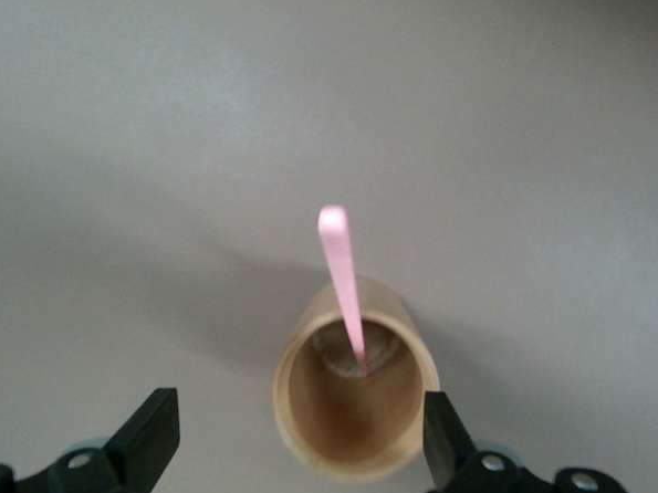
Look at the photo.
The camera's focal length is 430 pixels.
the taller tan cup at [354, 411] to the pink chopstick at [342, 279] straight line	104 millimeters
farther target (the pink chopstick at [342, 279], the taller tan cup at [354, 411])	The taller tan cup
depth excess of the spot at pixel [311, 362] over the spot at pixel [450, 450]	177 millimeters
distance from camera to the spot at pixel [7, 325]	346 millimeters
